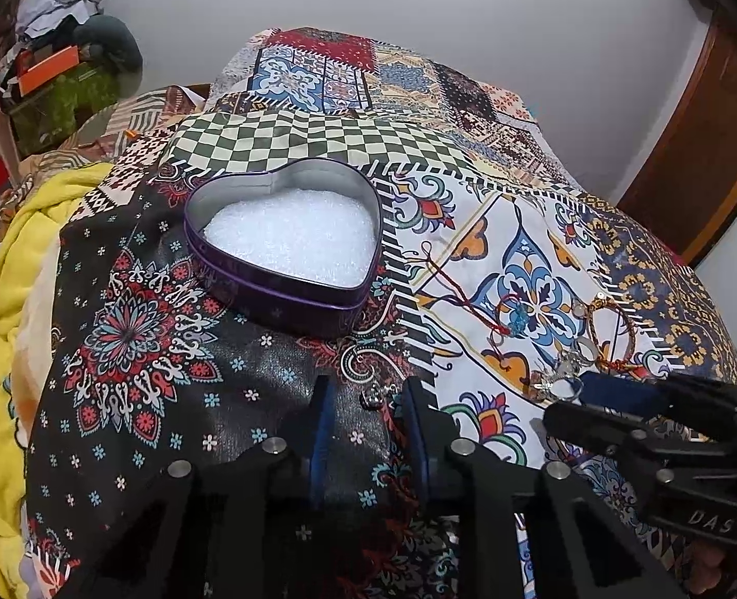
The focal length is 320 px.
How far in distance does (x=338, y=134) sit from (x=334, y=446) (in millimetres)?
222

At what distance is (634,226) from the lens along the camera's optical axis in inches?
9.71

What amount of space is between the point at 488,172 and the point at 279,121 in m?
0.18

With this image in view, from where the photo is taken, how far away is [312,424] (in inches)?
3.50

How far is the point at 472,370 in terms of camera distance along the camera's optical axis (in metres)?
0.14

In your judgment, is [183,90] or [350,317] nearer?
[350,317]

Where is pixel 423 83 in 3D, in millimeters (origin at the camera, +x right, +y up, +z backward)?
(116, 460, -555)

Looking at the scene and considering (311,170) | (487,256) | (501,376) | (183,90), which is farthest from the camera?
(183,90)

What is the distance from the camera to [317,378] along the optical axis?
11.7 cm

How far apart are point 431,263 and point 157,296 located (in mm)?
152

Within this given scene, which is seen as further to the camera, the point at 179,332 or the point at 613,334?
the point at 613,334

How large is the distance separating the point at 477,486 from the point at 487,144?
1.995ft

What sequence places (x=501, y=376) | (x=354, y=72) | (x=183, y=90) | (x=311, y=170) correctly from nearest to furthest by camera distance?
(x=501, y=376), (x=311, y=170), (x=354, y=72), (x=183, y=90)

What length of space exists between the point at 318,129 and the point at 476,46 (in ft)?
4.62

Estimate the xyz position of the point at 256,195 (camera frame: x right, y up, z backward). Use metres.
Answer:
(-0.061, 0.057, -0.160)

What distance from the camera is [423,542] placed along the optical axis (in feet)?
0.28

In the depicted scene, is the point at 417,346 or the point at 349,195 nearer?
the point at 417,346

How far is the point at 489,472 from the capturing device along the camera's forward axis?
6.6 centimetres

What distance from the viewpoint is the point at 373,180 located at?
0.21m

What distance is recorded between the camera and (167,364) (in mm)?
109

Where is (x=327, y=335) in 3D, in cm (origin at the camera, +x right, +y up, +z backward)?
(-1.8, -1.6, -13.8)

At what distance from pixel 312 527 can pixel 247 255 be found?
0.11 m

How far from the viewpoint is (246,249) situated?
0.13 meters
